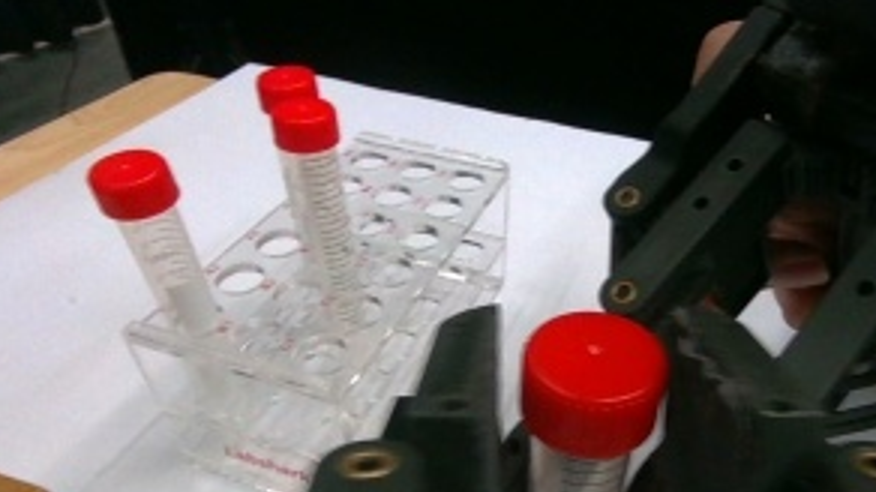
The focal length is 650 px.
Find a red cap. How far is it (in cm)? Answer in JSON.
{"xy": [592, 382], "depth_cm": 8.4}
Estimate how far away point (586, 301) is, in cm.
34.5
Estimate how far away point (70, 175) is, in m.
0.408
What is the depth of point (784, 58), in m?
0.135
